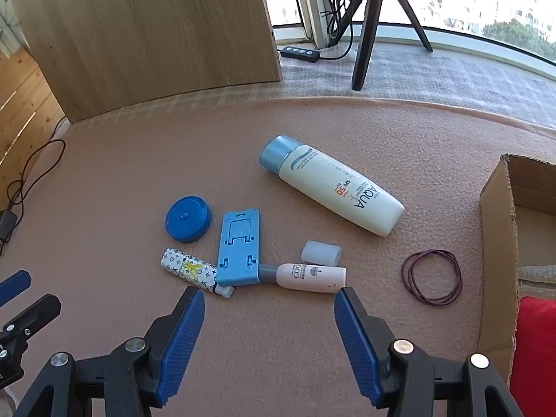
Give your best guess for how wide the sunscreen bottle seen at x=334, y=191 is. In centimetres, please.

4.3 centimeters

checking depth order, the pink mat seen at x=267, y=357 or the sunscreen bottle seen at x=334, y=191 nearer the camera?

The pink mat

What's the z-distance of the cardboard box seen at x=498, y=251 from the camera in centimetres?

15.4 centimeters

